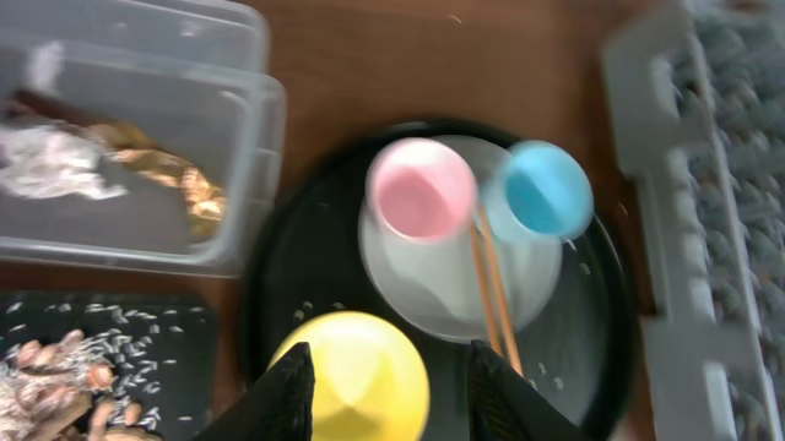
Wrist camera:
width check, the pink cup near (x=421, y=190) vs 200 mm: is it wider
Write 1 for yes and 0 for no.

0

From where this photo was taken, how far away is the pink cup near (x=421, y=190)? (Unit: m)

0.314 m

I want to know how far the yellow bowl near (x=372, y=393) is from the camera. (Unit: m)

0.336 m

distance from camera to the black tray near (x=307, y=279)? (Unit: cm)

34.9 cm

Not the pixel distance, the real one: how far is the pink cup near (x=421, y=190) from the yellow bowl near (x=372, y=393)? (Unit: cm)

17.6 cm

